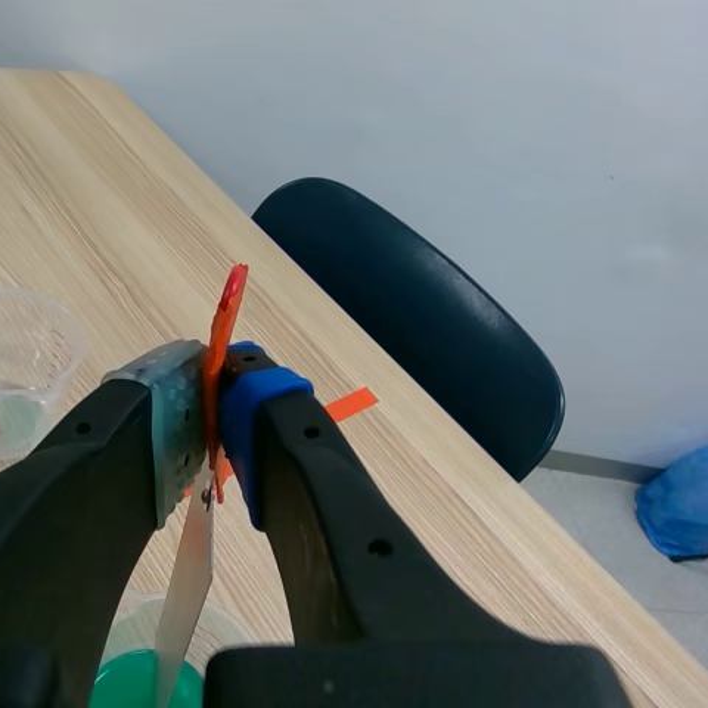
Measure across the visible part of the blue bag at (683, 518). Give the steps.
Physical size: about 28.0 cm
Opposite edges: (683, 457), (683, 555)
Apparent size = 555 - 457 = 98 px
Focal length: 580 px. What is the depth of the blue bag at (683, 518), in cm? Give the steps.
Distance from the camera = focal length * physical size / apparent size = 580 * 28.0 / 98 = 165.7 cm
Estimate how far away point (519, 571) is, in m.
0.476
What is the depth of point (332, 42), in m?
0.851
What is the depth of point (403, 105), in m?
0.926
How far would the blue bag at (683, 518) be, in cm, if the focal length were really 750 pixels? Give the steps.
Distance from the camera = focal length * physical size / apparent size = 750 * 28.0 / 98 = 214.3 cm
